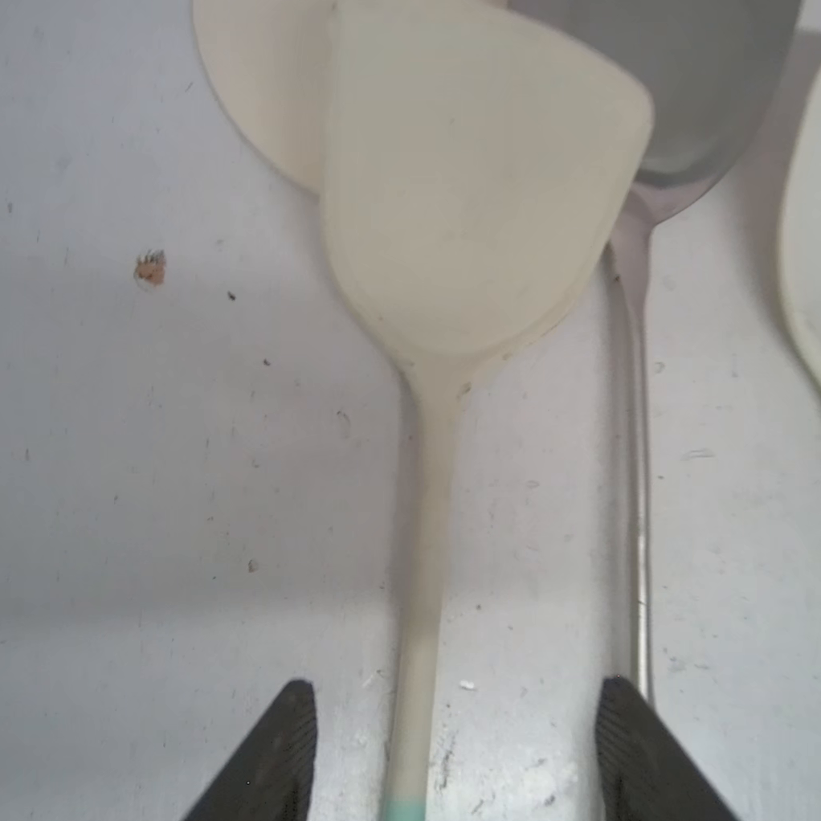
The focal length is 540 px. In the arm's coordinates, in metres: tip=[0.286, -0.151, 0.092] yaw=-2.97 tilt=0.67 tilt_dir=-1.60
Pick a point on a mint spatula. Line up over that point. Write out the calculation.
Mint spatula: pixel (474, 188)
Going straight down, the gripper lands at: (392, 602)
Offset right in the picture ≈ 0.023 m
Offset up in the picture ≈ 0.121 m
Picture right, in the arm's axes = (cos(yaw), sin(yaw)) = (cos(-2.97), sin(-2.97)) = (-0.985, -0.171)
Picture up, in the arm's axes = (-sin(yaw), cos(yaw)) = (0.171, -0.985)
Move = offset right × picture right + offset up × picture up = 0.023 × (-0.985, -0.171) + 0.121 × (0.171, -0.985) = (-0.002, -0.123) m
Goal = tip + move = (0.286, -0.151) + (-0.002, -0.123) = (0.284, -0.274) m
Length of the move = √((-0.002)² + (-0.123)²) = 0.123 m
Lined up already (within 0.02 m)? 0.123 ≥ 0.02, so no
